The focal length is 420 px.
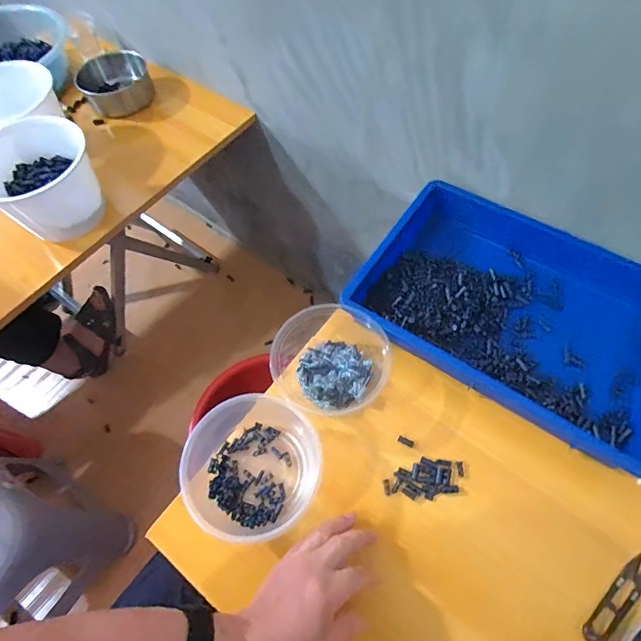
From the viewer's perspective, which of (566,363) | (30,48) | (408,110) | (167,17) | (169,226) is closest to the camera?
(566,363)

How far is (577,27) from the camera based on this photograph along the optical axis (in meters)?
0.414

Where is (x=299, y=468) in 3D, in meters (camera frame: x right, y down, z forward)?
(-0.024, 0.167, 0.480)

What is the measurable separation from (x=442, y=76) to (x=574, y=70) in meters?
0.141

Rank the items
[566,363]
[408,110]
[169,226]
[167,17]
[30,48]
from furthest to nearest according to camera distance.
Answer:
[169,226] → [30,48] → [167,17] → [408,110] → [566,363]

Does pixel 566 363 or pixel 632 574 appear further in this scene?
pixel 566 363

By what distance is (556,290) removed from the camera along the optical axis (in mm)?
564

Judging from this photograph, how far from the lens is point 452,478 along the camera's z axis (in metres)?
0.468

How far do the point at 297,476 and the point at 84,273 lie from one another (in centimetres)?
104.5

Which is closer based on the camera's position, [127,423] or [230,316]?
[127,423]

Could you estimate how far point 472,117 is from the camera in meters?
0.522

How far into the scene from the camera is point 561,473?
18.87 inches

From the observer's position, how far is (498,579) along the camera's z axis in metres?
0.460

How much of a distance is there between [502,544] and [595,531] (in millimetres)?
98

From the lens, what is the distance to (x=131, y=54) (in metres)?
0.828

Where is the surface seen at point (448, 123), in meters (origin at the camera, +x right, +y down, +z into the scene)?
(0.167, -0.256, 0.550)

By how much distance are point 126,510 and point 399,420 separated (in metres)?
0.748

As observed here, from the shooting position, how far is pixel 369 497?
468 millimetres

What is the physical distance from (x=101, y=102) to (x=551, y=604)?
107.5 cm

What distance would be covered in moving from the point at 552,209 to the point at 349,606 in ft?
1.709

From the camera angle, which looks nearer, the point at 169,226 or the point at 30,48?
the point at 30,48

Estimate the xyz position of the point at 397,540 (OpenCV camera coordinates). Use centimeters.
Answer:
(8.0, 22.9, 44.1)

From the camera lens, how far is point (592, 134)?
0.478m
